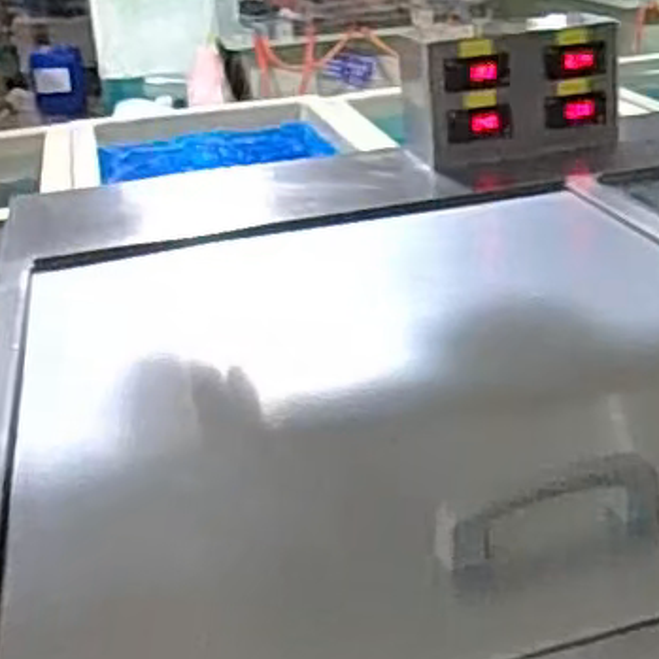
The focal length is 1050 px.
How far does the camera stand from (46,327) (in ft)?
4.083

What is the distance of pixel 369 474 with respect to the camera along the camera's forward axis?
741mm

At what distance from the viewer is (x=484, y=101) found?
4.942 ft

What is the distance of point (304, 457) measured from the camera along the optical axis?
2.535 feet

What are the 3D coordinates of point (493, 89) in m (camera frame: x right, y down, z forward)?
(0.243, -0.354, 1.503)

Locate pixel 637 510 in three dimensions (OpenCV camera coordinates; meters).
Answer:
(0.201, 0.116, 0.679)

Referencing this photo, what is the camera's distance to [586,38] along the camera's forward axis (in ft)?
4.920

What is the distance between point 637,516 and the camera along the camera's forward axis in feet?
2.230

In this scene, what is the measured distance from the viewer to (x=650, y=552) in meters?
0.682

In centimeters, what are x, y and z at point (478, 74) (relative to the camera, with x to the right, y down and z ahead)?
(21.9, -37.3, 148.9)

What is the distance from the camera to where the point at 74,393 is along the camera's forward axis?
1.190m

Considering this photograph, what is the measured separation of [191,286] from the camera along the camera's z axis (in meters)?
1.356

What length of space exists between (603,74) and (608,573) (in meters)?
1.037
